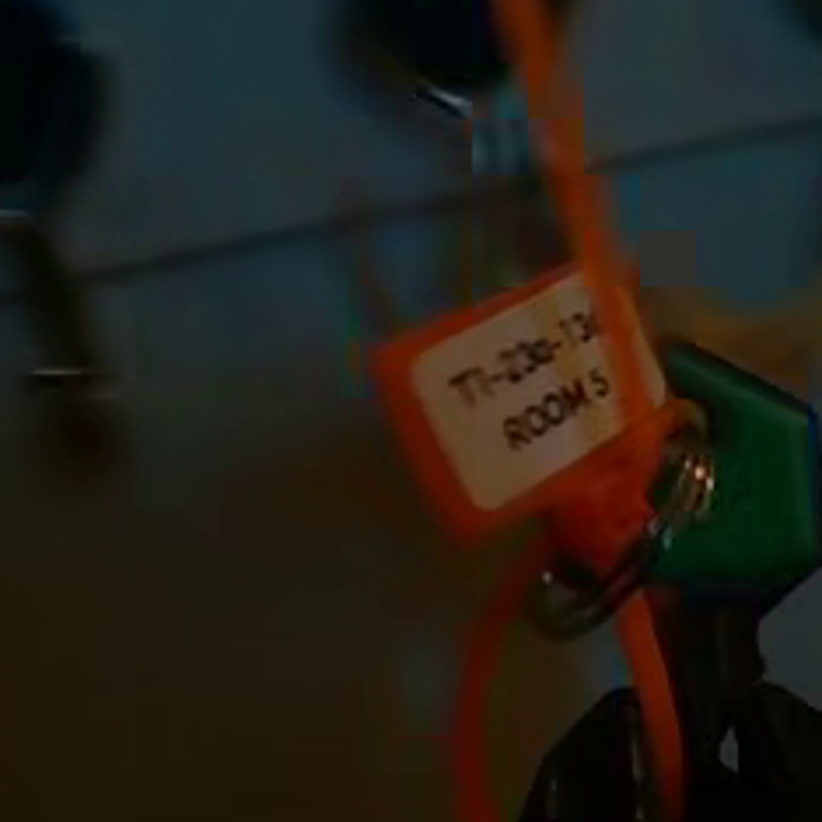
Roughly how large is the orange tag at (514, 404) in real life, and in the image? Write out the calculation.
Actual size ~ 1.9 cm
Edges: (404, 450), (650, 349)
Size in the image = sqrt((650 - 404)**2 + (450 - 349)**2) = 266 px
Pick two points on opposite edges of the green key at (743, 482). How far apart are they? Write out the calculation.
Actual size ~ 1.6 cm
Edges: (738, 598), (748, 375)
Size in the image = sqrt((748 - 738)**2 + (598 - 375)**2) = 223 px
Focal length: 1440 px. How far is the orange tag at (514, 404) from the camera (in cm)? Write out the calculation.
Depth = focal length * actual size / size in the image = 1440 * 1.9 / 266 = 10.3 cm
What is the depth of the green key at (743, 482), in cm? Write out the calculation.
Depth = focal length * actual size / size in the image = 1440 * 1.6 / 223 = 10.3 cm
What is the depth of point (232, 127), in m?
0.14
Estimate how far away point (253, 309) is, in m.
0.14
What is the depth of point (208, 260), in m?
0.14
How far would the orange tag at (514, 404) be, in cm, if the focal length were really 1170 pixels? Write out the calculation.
Depth = focal length * actual size / size in the image = 1170 * 1.9 / 266 = 8.4 cm
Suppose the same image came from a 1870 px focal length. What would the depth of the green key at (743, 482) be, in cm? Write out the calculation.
Depth = focal length * actual size / size in the image = 1870 * 1.6 / 223 = 13.4 cm
